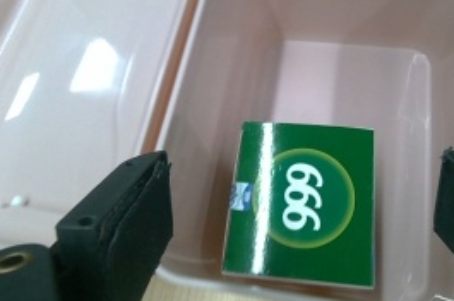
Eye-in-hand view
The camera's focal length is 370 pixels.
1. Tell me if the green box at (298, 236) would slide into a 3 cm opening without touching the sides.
No
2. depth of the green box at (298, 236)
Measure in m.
0.184
